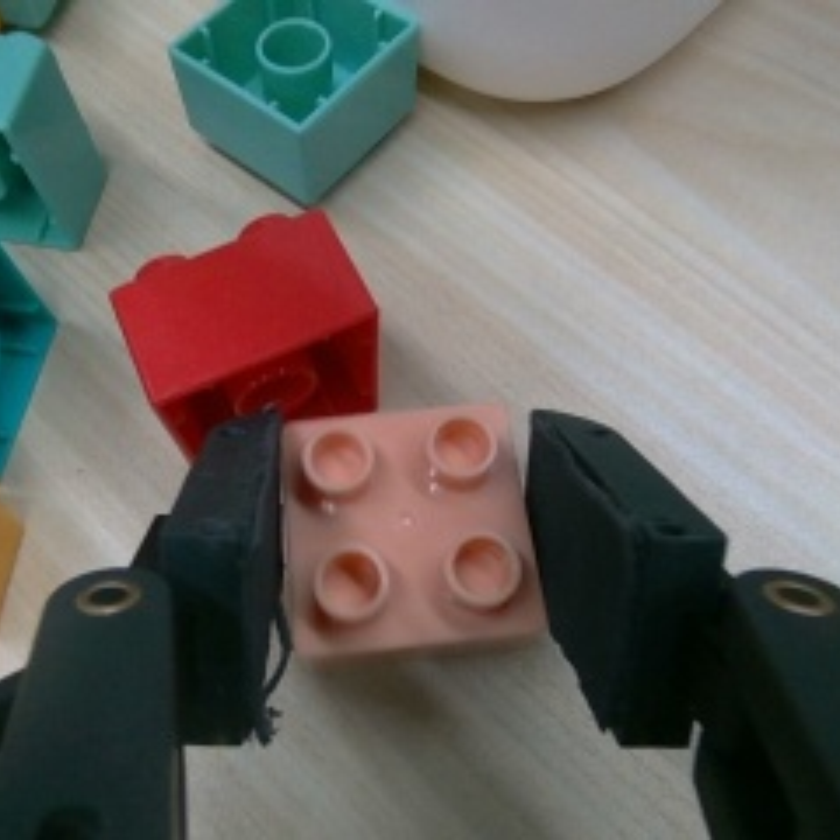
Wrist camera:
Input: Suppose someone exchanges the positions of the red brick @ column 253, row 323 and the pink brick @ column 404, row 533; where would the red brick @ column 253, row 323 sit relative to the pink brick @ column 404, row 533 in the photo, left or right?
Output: right
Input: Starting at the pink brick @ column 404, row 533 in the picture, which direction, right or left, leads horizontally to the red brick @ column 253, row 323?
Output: left
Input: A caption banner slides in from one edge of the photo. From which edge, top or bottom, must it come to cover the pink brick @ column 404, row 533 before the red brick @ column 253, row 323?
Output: bottom
